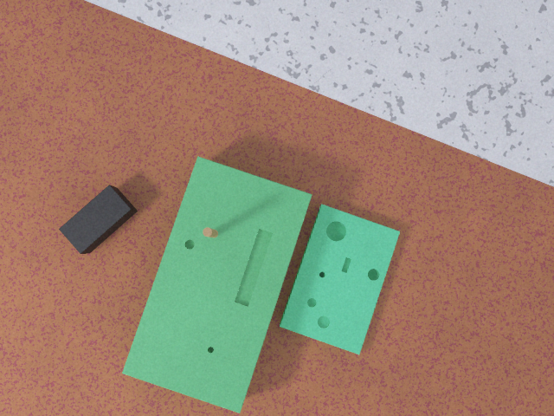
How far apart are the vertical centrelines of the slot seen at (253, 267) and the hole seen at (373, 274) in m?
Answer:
0.099
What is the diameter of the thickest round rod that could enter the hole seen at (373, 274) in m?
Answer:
0.010
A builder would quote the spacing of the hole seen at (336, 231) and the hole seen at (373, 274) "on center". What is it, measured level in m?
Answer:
0.047
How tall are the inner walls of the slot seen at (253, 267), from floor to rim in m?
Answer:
0.003
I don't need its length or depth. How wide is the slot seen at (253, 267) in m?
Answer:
0.011
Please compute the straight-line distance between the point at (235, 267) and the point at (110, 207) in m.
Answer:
0.114
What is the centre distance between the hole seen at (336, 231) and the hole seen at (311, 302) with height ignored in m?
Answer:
0.062
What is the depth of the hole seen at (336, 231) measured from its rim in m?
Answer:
0.008
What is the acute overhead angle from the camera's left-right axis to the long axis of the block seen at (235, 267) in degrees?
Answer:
72
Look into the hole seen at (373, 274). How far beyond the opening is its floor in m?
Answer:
0.008
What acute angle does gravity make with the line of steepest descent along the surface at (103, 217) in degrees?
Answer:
90
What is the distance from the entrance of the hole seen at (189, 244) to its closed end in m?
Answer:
0.004
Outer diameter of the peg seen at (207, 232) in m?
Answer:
0.006
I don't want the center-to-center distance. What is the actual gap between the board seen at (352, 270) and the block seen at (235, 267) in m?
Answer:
0.010
